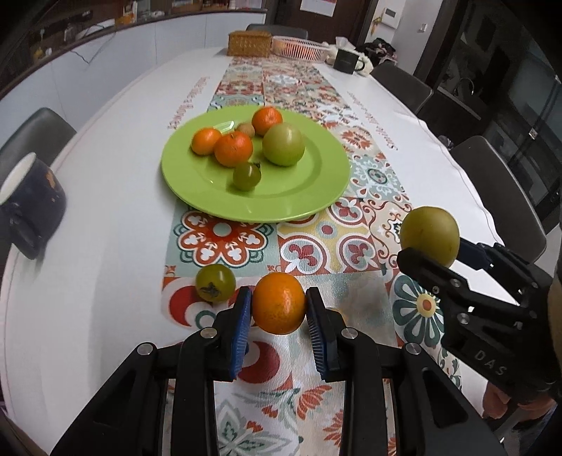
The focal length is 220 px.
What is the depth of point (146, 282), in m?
0.153
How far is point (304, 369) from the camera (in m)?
0.138
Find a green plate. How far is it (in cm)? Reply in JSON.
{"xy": [316, 182], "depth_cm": 22.0}
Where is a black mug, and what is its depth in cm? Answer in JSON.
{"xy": [346, 61], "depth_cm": 57.8}
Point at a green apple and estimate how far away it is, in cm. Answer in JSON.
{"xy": [283, 144], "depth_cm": 21.0}
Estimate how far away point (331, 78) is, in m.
0.524
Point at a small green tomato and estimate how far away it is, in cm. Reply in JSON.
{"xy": [246, 175], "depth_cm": 19.1}
